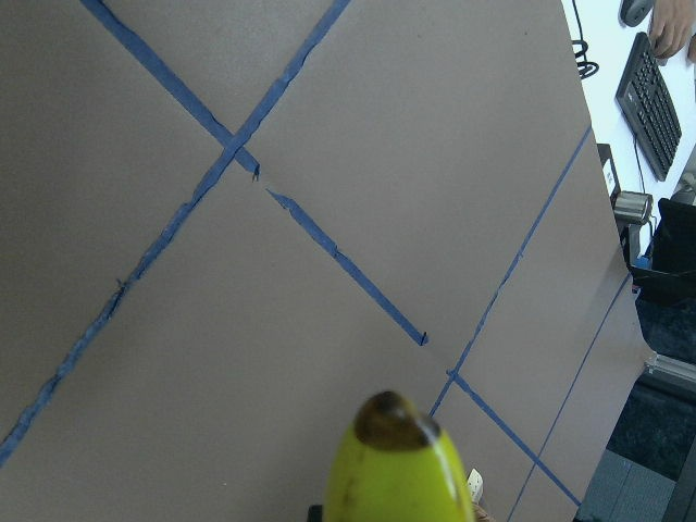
nearer to lens (the spot at pixel <112, 71> / the spot at pixel <179, 313>)	The spot at pixel <112, 71>.
camera range to the spot at pixel <465, 423>	65.0 centimeters.
the spot at pixel <474, 126> depth	50.6 centimeters.
camera-to-spot at pixel <648, 24> distance	100.5 centimeters.
